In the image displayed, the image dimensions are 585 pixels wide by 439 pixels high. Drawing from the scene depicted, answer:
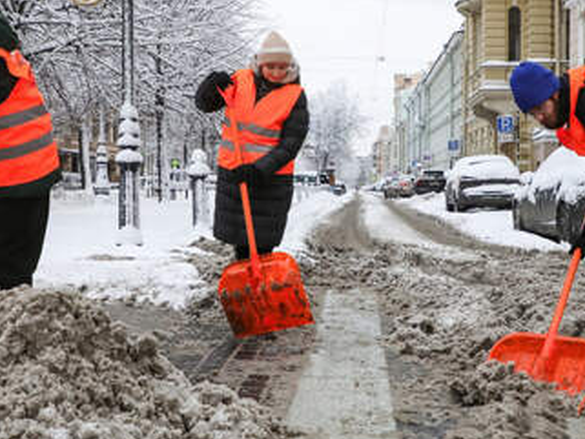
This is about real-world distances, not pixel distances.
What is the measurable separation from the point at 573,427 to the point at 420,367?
1085 mm

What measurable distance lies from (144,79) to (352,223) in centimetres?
554

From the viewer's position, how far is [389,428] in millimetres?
2849

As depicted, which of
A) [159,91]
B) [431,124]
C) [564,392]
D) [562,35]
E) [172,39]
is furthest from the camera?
[431,124]

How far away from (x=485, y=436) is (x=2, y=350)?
1.67 m

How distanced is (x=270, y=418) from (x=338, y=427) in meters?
0.28

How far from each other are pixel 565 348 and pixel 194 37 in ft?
44.7

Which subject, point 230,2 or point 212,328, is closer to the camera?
point 212,328

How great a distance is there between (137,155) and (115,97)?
670 centimetres

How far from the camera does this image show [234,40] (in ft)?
65.3

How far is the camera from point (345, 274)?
24.8ft

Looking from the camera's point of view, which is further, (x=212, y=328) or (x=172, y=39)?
(x=172, y=39)

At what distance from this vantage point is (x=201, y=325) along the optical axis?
4.98m

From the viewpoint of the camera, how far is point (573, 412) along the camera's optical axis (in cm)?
298

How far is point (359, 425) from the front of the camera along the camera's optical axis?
290 cm

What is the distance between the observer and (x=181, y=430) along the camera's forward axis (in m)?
2.49

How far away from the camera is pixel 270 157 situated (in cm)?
466

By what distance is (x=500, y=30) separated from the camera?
33733mm

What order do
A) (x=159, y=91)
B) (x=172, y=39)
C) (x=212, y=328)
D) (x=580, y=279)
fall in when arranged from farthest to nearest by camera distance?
(x=159, y=91) > (x=172, y=39) > (x=580, y=279) > (x=212, y=328)

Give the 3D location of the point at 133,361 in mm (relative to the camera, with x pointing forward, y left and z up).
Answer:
(2869, 598, -539)

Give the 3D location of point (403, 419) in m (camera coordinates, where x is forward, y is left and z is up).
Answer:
(2.96, -0.44, -0.80)

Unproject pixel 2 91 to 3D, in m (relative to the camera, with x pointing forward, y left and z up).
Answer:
(3.43, 1.29, 0.57)

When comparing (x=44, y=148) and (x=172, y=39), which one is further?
(x=172, y=39)
